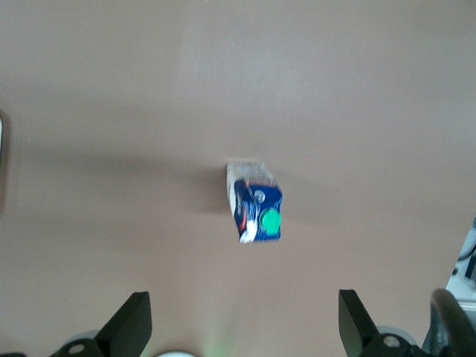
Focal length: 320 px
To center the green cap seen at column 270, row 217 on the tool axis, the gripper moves 2 centimeters to the right and 3 centimeters down.
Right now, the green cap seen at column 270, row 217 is 31 centimeters from the gripper tips.
